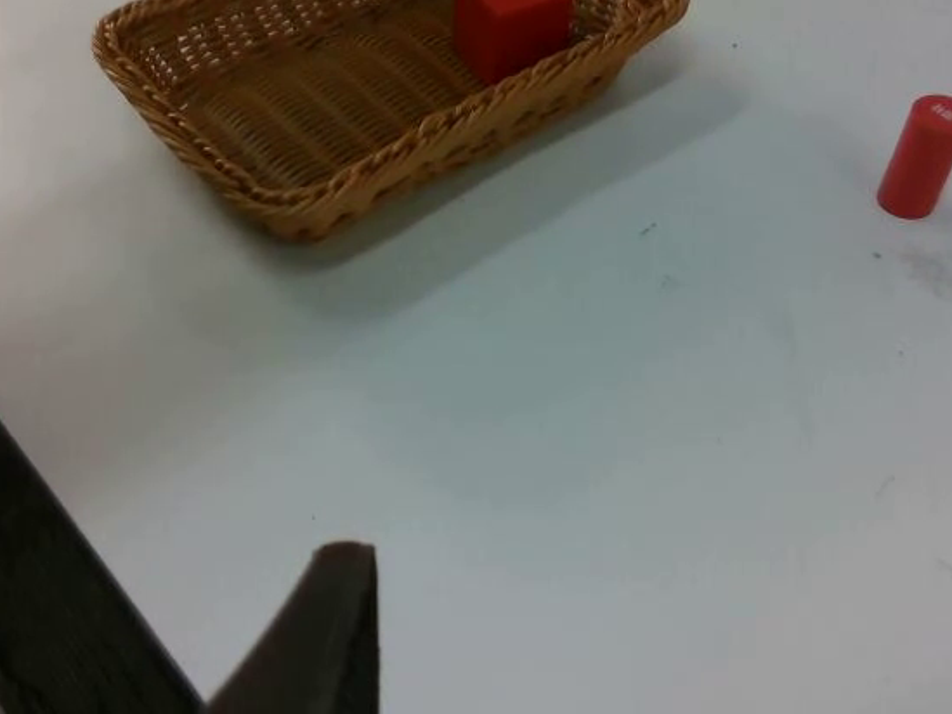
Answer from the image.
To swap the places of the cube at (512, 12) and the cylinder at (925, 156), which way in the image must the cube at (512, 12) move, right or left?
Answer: right
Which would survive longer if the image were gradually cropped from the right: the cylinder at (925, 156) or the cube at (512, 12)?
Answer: the cube
